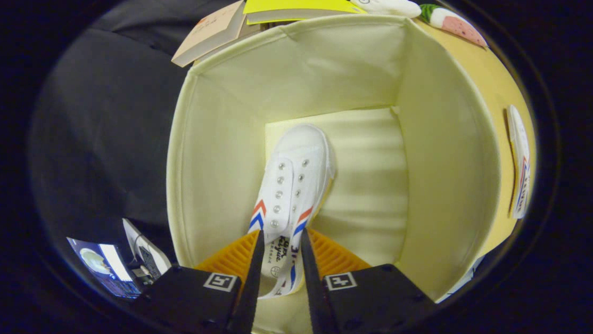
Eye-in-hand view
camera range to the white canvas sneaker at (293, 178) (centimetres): 17
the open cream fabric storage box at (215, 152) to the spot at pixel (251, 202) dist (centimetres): 8
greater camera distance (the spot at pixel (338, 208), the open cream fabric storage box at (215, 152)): spot at pixel (338, 208)
